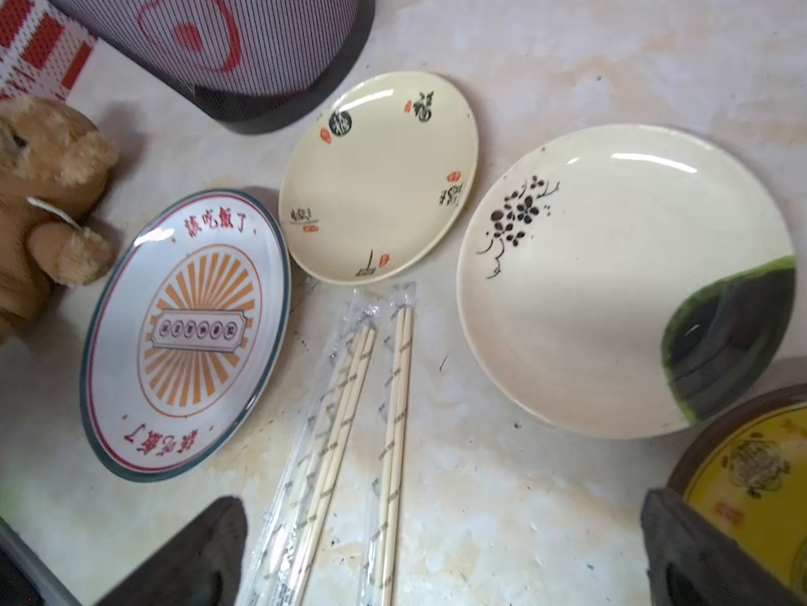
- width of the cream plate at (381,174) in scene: 0.155 m
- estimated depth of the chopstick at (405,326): 0.253 m
